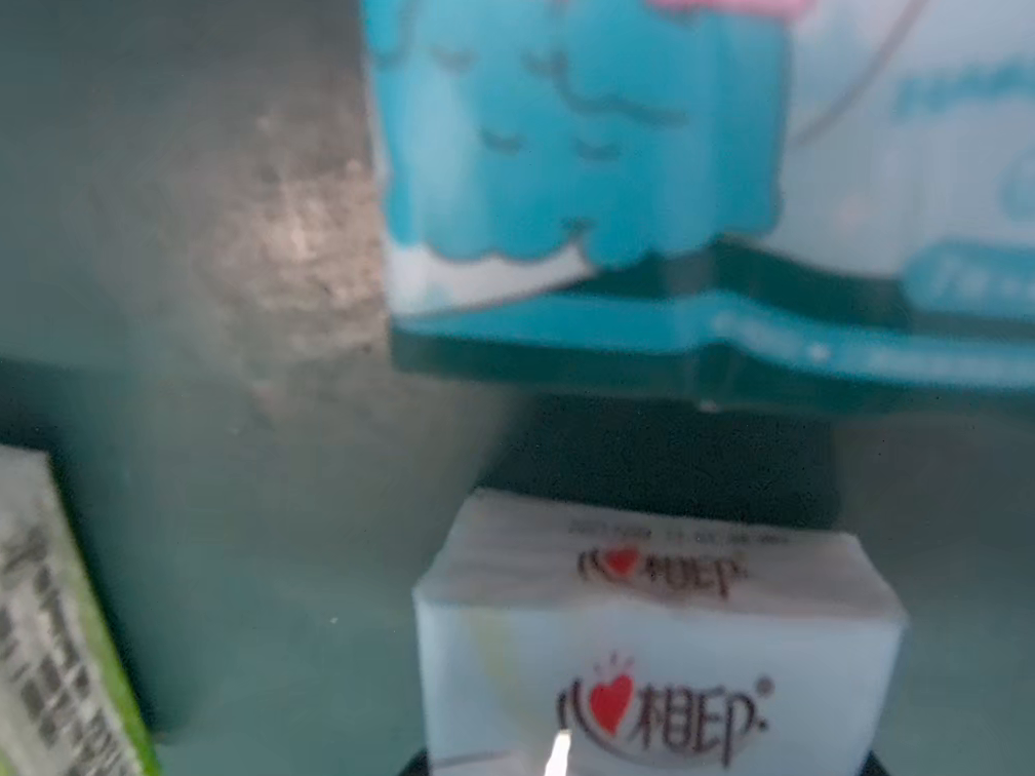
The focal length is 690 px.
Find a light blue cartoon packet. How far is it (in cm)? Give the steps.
Pixel: (654, 665)
Edge pixels: (433, 772), (858, 772)
Apparent span = 858 − 433 = 425 px
Actual span ≈ 4.7 cm
Depth = focal length × actual span ÷ apparent span = 690 × 4.7 ÷ 425 = 7.6 cm
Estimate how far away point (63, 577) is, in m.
0.09
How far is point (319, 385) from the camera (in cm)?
8.3
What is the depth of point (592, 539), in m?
0.08
